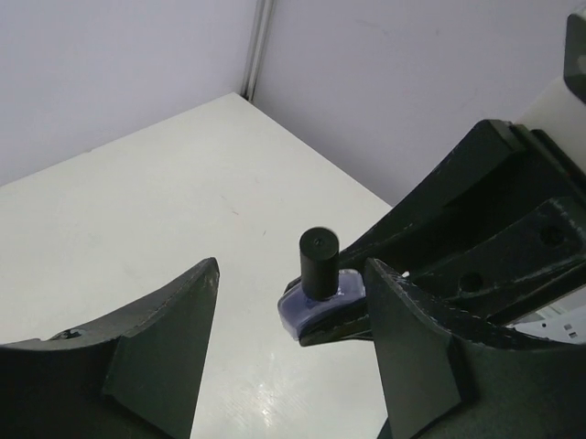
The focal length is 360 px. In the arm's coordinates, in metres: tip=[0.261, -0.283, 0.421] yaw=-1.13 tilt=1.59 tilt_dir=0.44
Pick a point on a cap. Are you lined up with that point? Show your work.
Cap: at (318, 261)
Going straight down, the gripper lands at: (290, 266)
Gap right in the picture ~ 0.004 m
Gap up in the picture ~ -0.010 m
Picture right, in the arm's axes = (cos(yaw), sin(yaw)) = (cos(-1.13), sin(-1.13)) = (0.427, -0.904)
Picture up, in the arm's axes = (-sin(yaw), cos(yaw)) = (0.904, 0.427)
Move = gap right * picture right + gap up * picture up = 0.004 * (0.427, -0.904) + (-0.010) * (0.904, 0.427) = (-0.007, -0.008) m
New position = tip + move = (0.261, -0.283) + (-0.007, -0.008) = (0.254, -0.291) m
Distance to move = sqrt((-0.007)**2 + (-0.008)**2) = 0.011 m
Lined up (within 0.02 m)? 0.011 < 0.02, so yes
